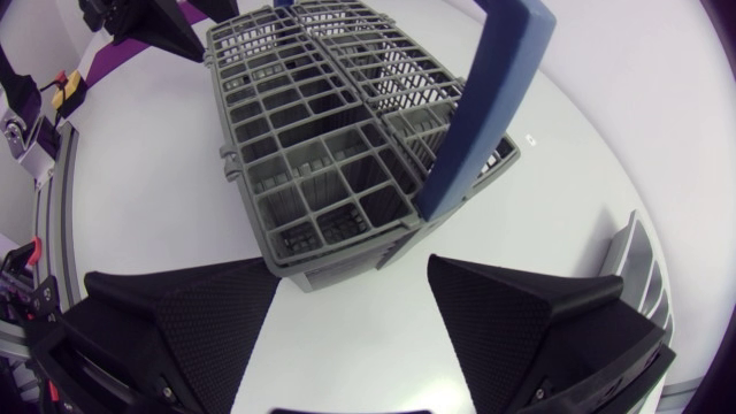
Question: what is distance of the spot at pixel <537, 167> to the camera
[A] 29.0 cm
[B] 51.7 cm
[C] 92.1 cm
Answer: [A] 29.0 cm

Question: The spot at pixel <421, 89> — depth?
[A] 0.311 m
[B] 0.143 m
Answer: [B] 0.143 m

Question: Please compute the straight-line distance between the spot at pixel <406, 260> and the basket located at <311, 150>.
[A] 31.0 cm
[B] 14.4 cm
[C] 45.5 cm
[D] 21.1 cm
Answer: [B] 14.4 cm

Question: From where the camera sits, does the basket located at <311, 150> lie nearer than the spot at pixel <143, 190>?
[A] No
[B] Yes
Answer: [B] Yes

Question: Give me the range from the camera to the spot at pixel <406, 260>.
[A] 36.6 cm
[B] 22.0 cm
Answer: [B] 22.0 cm

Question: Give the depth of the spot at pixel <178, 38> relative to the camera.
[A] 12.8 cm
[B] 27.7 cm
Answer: [A] 12.8 cm

